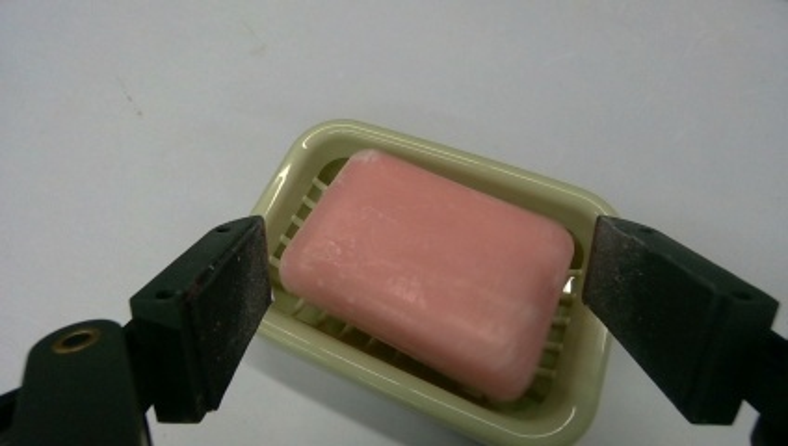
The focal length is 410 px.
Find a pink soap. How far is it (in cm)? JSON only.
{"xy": [424, 261], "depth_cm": 11.5}
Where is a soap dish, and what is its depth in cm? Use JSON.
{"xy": [549, 417], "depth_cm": 10.9}
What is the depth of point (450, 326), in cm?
10.9
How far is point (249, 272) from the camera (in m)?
0.09
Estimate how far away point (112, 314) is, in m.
0.17
